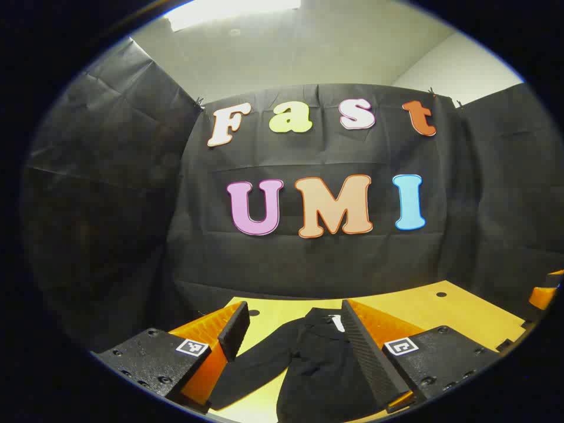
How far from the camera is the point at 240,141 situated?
3.089ft

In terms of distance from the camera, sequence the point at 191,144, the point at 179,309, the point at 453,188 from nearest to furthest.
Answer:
the point at 453,188
the point at 179,309
the point at 191,144

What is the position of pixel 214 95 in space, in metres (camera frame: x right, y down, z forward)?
(-0.524, -0.980, 1.070)

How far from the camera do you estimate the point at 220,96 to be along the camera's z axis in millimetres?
1066

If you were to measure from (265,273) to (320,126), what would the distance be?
0.875m

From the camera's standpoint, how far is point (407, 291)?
614mm

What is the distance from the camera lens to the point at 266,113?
922mm

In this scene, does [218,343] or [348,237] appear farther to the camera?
[348,237]

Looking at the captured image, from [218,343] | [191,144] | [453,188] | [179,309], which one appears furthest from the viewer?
[191,144]

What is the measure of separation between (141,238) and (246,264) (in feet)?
1.748

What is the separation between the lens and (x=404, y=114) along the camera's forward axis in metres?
0.709

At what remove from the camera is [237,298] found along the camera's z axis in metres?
0.774

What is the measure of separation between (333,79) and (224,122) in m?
0.748

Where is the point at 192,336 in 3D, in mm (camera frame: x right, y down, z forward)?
(-55, 82, 76)

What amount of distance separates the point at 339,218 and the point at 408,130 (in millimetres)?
655

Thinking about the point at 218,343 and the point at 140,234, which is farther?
the point at 140,234

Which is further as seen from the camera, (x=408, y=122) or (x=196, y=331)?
(x=408, y=122)

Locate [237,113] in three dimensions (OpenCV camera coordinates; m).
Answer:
(-0.284, -0.670, 0.962)

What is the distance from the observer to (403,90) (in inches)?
26.99

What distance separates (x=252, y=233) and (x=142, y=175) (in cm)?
62.6

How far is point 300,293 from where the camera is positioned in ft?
2.651

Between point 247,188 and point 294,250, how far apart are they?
40.6 cm

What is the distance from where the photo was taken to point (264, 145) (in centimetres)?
90.6
